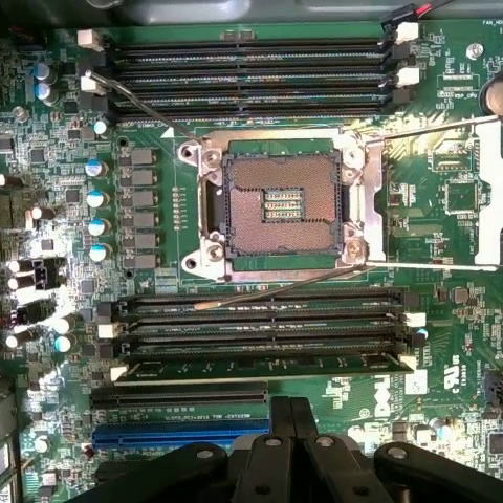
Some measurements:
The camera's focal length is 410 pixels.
A grasp on the processor chip at pixel (284,198) requires a jaw opening of about 57 mm.
